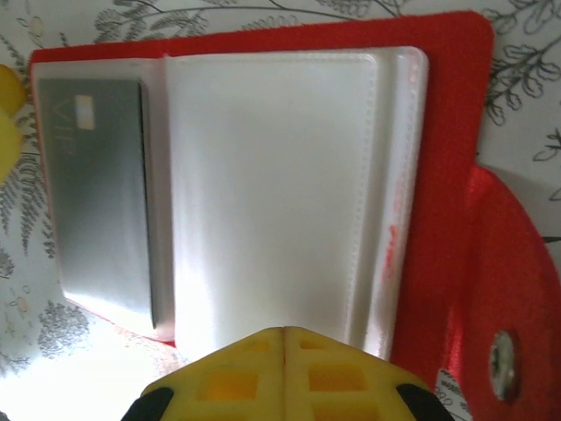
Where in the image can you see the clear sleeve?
(277, 199)

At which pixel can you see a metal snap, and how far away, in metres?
(503,375), 0.062 metres

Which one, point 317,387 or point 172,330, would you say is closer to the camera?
point 317,387

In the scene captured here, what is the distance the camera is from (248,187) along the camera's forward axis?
96mm

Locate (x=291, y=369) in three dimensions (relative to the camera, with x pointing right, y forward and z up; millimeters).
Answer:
(2, 69, -31)

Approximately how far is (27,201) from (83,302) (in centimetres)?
6.3

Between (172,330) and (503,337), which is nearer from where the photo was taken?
(503,337)

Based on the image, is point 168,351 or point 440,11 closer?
point 440,11

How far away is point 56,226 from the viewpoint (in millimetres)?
143

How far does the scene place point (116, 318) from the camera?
138mm

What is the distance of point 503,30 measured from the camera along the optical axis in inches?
2.74

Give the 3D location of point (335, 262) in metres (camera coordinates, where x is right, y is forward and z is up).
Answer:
(0.013, 0.089, -0.013)

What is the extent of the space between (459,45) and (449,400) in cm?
8.3

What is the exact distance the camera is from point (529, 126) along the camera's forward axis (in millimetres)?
71

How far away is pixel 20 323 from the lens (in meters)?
0.202

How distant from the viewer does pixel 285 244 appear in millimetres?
94

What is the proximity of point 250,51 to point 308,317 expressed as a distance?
71 millimetres

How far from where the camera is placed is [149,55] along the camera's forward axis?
0.111 m
